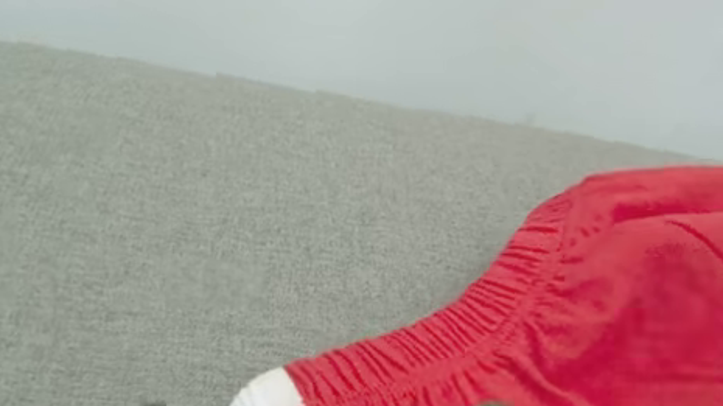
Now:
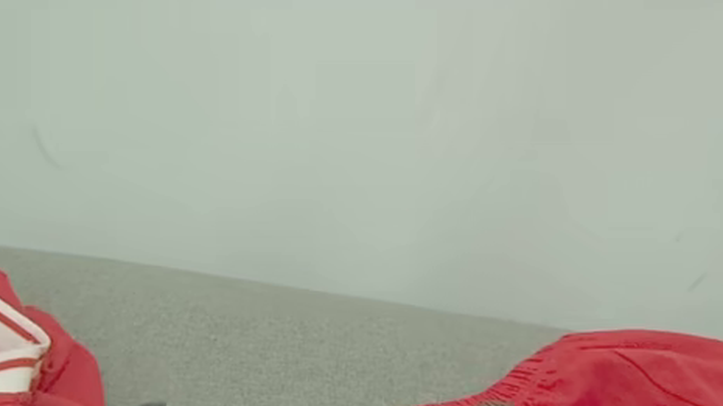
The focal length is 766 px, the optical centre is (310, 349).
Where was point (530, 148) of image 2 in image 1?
out of view
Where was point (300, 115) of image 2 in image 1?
out of view
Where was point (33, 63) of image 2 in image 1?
out of view
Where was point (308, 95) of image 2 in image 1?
out of view
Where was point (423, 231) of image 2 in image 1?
out of view
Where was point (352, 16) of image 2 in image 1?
out of view
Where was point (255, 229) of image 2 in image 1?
out of view
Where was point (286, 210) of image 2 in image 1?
out of view
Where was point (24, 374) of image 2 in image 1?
out of view
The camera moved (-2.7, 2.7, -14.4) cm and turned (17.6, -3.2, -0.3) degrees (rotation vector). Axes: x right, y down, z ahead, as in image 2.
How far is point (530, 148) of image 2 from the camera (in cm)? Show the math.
In image 1: out of view, so can't triangulate
Depth by eye ~ 60.7 cm
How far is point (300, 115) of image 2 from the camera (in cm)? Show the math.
In image 1: out of view, so can't triangulate
Depth by eye ~ 60.2 cm
